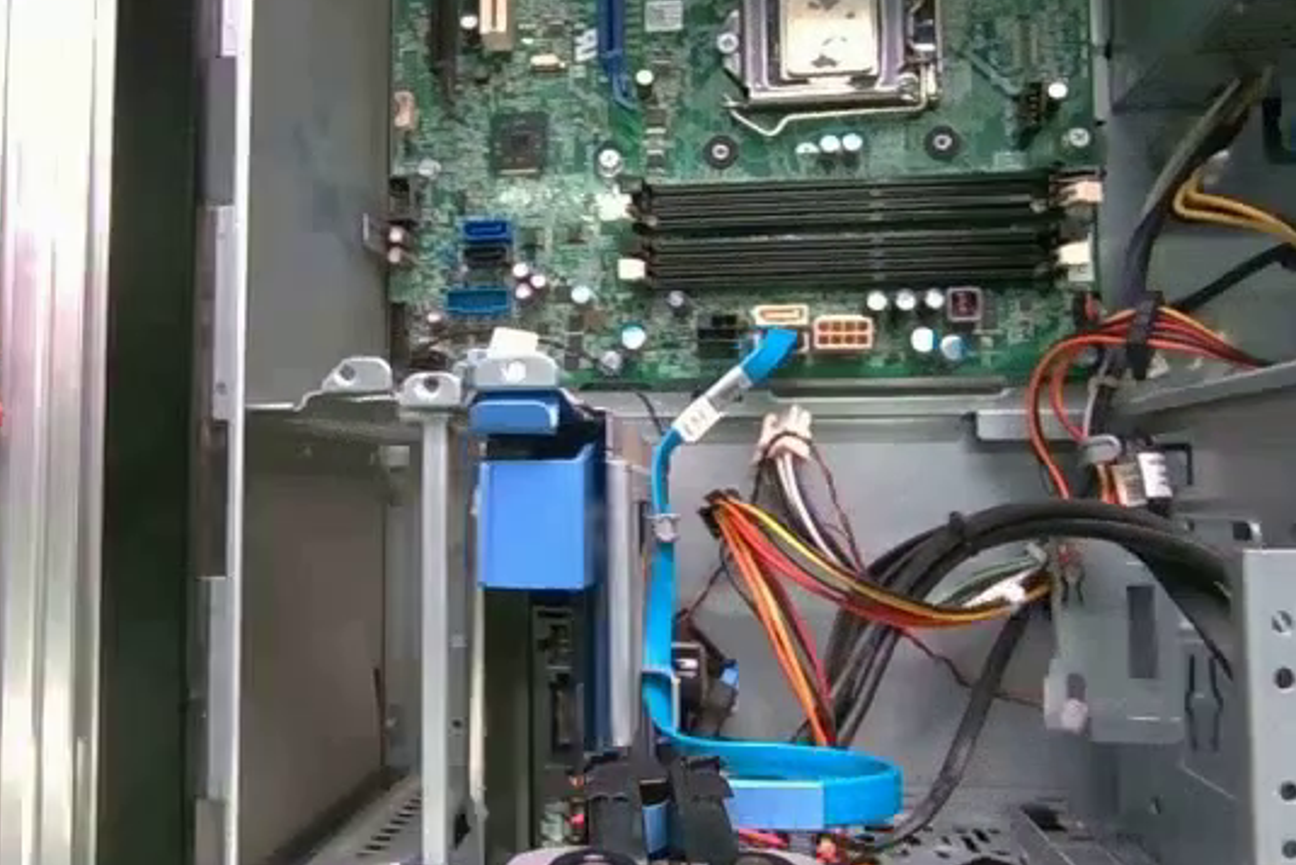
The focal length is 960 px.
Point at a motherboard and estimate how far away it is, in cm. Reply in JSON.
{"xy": [725, 93], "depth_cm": 35.1}
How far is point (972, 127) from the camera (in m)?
0.33
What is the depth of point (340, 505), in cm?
32.5
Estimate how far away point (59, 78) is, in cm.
42.0
